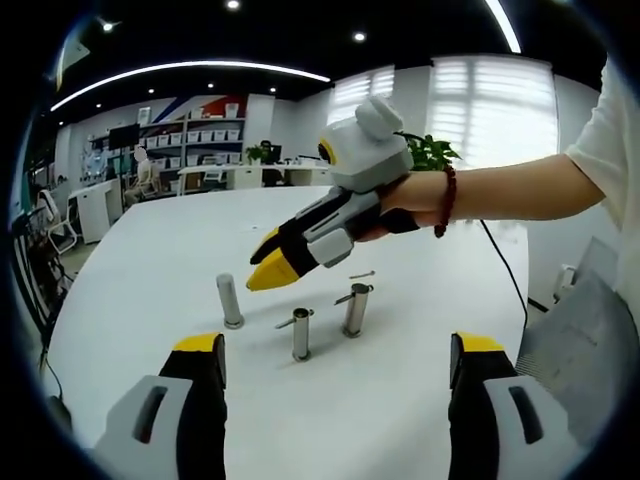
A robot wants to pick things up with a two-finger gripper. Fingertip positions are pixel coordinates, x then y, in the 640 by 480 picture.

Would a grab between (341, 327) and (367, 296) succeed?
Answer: Yes

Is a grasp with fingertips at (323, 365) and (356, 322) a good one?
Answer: No

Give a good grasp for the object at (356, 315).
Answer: [[320, 315], [380, 302]]

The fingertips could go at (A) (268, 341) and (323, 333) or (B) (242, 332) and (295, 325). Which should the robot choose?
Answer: A

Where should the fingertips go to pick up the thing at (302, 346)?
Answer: [[271, 342], [320, 329]]

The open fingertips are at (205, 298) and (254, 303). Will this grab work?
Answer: Yes

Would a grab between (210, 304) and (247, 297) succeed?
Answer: Yes

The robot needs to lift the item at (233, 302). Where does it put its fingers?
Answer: [[211, 303], [246, 297]]

